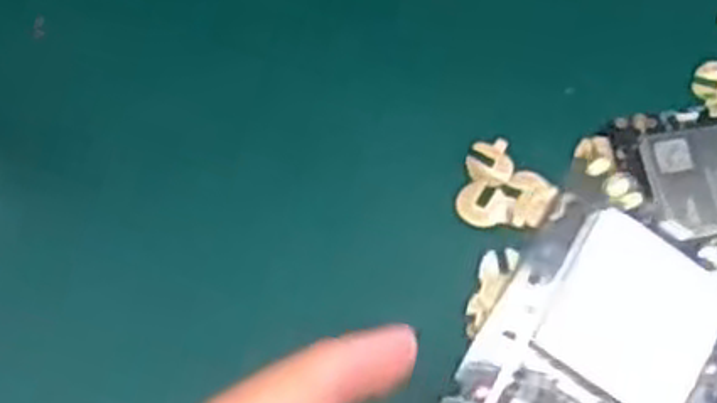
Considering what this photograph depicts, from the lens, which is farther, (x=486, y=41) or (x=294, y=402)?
(x=486, y=41)

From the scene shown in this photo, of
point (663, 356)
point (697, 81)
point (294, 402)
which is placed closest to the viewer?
point (294, 402)

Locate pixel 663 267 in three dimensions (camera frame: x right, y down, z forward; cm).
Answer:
(7.5, 1.6, 28.7)

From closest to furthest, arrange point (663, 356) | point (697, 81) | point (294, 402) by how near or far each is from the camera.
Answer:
point (294, 402) → point (663, 356) → point (697, 81)

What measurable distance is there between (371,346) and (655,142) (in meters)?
0.209

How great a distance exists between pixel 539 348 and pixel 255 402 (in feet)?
0.243

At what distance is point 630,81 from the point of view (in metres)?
0.447

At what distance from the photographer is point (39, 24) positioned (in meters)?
0.457

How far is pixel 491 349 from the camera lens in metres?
0.272

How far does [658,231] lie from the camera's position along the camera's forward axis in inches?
11.42

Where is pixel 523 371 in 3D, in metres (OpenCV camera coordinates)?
(0.039, 0.040, 0.273)

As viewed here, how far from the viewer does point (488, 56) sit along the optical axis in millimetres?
456

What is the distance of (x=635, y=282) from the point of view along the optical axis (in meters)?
0.284

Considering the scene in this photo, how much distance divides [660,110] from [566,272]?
181mm

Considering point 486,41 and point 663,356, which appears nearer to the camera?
point 663,356

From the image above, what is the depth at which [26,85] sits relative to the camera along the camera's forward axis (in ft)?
1.467

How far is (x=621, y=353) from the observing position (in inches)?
11.01

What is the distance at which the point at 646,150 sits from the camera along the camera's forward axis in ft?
1.403

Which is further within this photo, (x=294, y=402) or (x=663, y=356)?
(x=663, y=356)

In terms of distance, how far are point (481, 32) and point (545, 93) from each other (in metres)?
0.037

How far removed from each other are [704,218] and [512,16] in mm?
111

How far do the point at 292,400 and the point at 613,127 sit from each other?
0.759 feet

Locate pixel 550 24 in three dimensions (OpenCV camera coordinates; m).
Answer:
(0.076, -0.070, 0.458)
